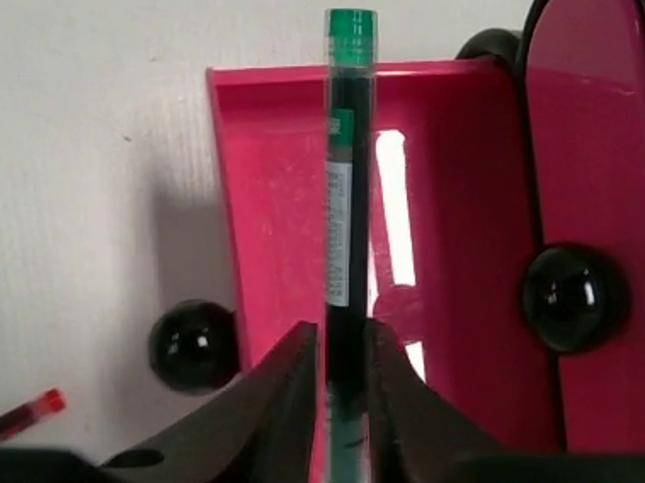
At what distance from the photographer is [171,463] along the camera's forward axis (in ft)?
0.24

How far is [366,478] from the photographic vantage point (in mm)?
148

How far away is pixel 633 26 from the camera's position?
0.16m

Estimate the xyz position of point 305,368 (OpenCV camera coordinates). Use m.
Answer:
(-0.003, 0.023, 0.121)

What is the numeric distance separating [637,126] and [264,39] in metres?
0.20

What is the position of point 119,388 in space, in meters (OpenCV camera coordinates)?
(-0.084, 0.062, 0.282)

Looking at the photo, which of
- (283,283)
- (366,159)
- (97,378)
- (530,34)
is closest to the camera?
(366,159)

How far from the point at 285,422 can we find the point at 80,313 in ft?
0.69

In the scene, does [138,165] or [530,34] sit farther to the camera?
[138,165]

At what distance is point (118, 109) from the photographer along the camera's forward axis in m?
0.30

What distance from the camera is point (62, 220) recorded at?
0.29 m

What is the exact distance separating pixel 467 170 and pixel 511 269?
0.131 ft

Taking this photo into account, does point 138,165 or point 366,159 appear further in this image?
point 138,165

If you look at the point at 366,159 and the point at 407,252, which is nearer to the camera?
the point at 366,159

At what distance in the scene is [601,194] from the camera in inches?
6.90

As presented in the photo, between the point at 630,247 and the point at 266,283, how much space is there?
12.3 centimetres

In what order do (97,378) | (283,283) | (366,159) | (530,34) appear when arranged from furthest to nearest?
(97,378)
(283,283)
(530,34)
(366,159)

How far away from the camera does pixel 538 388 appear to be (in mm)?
233

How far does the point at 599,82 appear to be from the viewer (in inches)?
6.90

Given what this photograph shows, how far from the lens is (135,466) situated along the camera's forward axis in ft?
0.24

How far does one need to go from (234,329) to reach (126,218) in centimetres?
10.6

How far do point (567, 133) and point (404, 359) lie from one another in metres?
0.10

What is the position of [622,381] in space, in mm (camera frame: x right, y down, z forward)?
(78, 37, 168)
